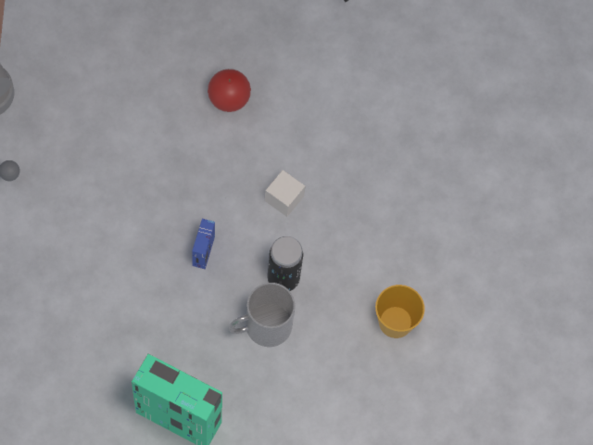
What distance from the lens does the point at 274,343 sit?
3.166 meters

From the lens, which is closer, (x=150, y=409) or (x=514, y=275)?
(x=150, y=409)

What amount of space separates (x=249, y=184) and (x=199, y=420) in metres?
0.552

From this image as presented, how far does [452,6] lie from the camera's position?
346.7 centimetres

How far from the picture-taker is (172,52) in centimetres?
340.0

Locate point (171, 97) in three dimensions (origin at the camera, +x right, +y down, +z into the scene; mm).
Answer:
(-243, -243, 3363)

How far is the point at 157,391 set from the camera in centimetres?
293.6

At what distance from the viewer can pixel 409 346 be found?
3.196 metres

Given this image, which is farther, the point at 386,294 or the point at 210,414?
the point at 386,294

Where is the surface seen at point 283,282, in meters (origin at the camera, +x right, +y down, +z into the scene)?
(-0.025, 0.110, 3.167)

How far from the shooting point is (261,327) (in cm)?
308.8

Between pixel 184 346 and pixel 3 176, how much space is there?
47.4 centimetres

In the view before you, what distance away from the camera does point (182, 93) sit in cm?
336.8

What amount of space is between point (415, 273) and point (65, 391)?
687 mm

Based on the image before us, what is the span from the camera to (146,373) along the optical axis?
2947mm

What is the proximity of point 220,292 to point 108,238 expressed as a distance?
235mm

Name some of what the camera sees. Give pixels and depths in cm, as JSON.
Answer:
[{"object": "box", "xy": [177, 400], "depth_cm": 293.1}]
